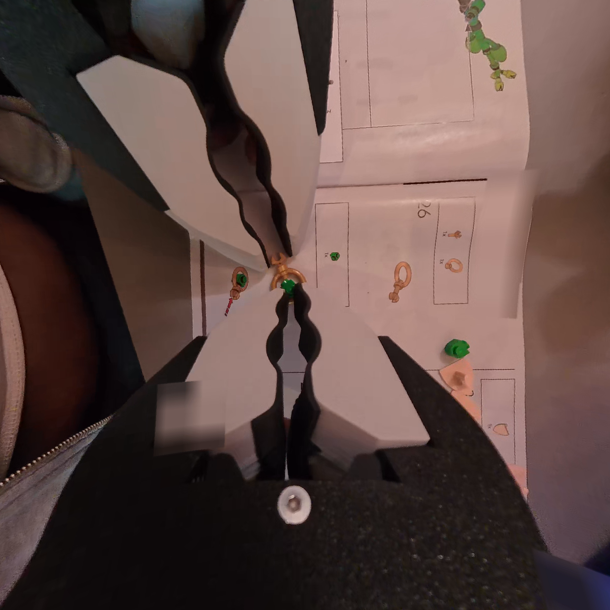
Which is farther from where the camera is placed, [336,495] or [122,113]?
[122,113]

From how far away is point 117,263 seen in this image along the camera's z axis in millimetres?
152

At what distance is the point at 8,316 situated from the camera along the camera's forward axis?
152 millimetres

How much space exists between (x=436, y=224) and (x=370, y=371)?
0.105 m

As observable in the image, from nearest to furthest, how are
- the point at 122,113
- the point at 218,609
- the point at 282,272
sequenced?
the point at 218,609 < the point at 122,113 < the point at 282,272

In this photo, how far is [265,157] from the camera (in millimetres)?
110

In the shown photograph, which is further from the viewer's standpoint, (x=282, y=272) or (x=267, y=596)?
(x=282, y=272)

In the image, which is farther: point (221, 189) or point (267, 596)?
point (221, 189)

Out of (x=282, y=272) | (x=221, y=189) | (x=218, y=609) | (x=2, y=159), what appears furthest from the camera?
(x=2, y=159)

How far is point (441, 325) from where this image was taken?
0.493 ft

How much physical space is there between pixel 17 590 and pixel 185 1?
14.8 centimetres

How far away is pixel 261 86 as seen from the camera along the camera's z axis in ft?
0.308

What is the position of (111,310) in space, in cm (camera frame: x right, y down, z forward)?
(-14.8, 0.4, 20.8)

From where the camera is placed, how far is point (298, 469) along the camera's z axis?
5.56 inches

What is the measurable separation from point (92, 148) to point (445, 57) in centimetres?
17.2

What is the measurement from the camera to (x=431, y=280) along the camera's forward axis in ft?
0.493

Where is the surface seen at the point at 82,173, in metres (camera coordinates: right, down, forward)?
(-0.123, -0.072, 0.152)

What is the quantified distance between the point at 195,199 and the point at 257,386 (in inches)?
2.90

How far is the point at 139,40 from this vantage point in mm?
93

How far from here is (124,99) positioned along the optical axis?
0.266ft

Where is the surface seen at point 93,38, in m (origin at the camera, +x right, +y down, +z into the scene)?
(-0.054, -0.068, 0.072)

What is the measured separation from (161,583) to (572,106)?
239mm

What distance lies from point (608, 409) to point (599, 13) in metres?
0.202
